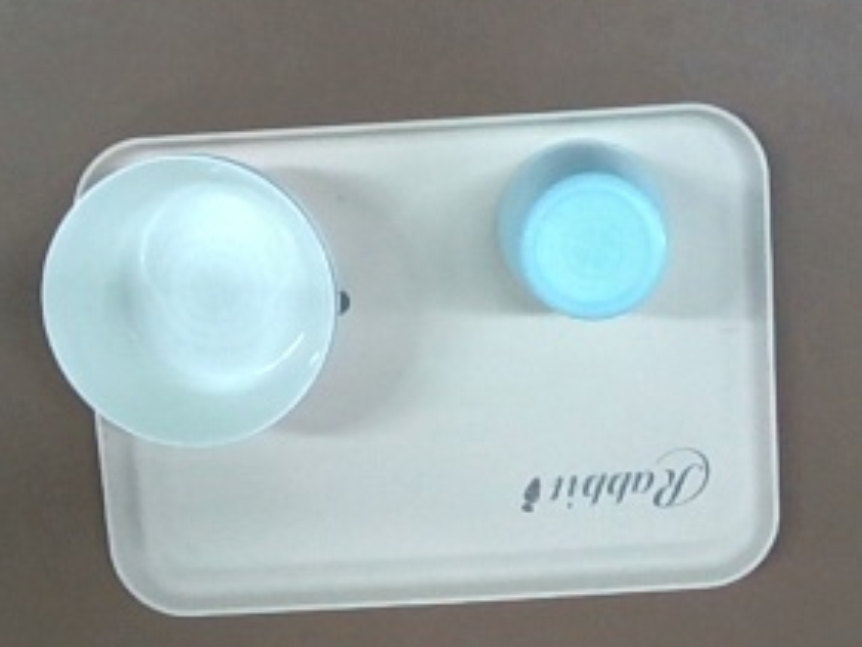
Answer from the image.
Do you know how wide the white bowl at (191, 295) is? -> 11.9 cm
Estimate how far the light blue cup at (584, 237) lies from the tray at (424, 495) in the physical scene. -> 18.2 cm
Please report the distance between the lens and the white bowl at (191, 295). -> 51.5 cm
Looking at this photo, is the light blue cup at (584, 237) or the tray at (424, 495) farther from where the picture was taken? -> The tray
